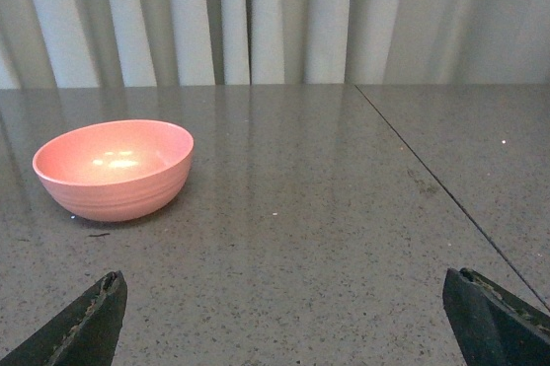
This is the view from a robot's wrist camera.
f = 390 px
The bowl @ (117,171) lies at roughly 40 centimetres from the camera.
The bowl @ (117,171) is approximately 12 centimetres in width.
